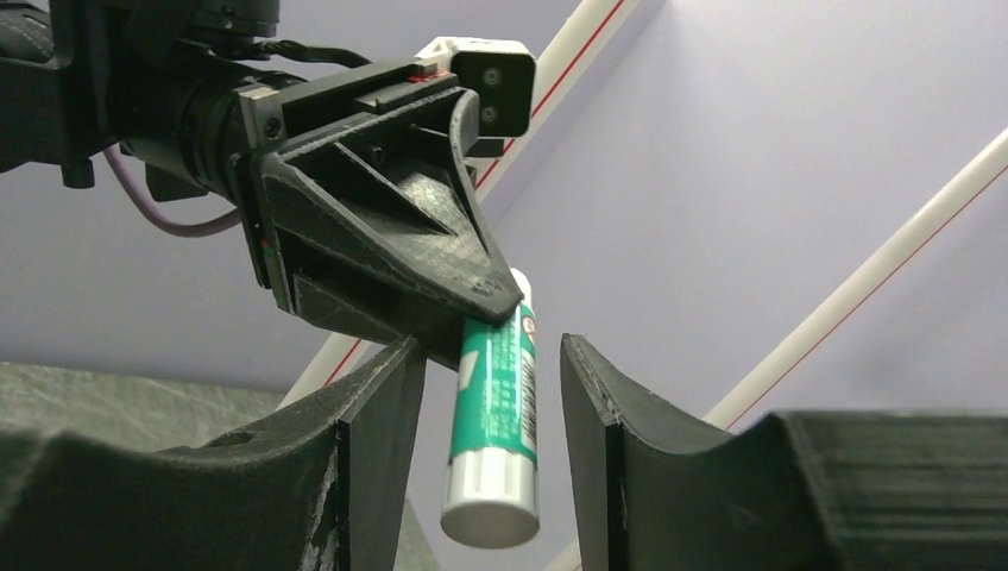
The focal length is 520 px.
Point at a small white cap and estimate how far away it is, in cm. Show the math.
Location: (491, 508)
Edge pixels: (446, 498), (536, 498)
Apparent span = 536 - 446 = 90 px
Real span ≈ 1.7 cm
Depth = focal length * real span / apparent span = 520 * 1.7 / 90 = 9.8 cm
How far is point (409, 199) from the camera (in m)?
0.156
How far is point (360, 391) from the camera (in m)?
0.100
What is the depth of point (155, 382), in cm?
69.3
